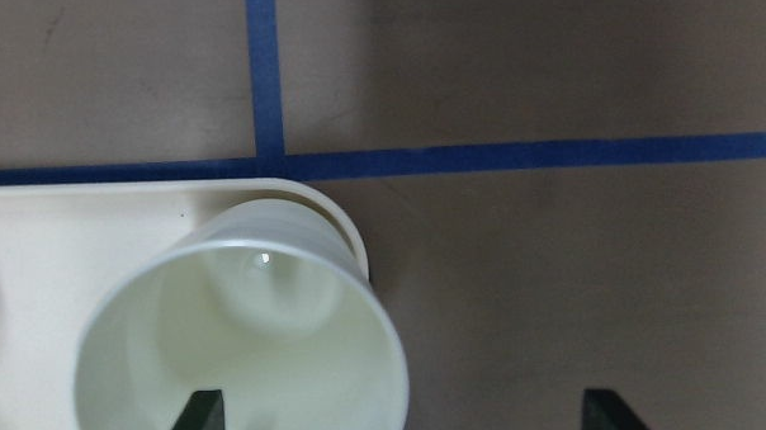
TCP correction for the cup at (260, 308) (millimeters; count left and down as positive) ... (51, -6)
axial distance tip to the cup at (260, 308) (millimeters) ... 60
